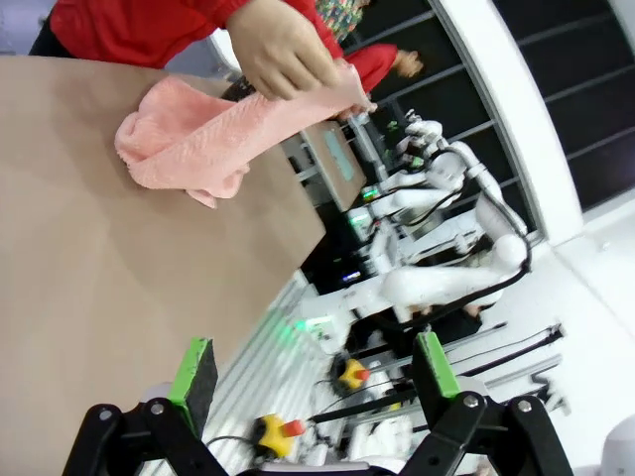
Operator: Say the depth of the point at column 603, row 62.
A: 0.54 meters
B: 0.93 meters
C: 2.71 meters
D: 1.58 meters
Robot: C
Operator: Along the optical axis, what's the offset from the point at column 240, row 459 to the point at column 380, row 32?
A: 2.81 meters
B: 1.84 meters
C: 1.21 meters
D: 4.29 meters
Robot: A
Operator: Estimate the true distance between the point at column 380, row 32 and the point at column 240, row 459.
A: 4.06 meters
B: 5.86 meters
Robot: A
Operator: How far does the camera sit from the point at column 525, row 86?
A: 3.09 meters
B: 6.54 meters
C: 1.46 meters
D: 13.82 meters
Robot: A
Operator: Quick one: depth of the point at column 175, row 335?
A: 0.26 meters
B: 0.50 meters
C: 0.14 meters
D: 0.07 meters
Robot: B
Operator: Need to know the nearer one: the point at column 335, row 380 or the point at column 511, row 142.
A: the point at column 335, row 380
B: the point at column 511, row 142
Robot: A
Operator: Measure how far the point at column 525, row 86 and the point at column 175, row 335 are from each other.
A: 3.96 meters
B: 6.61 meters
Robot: A
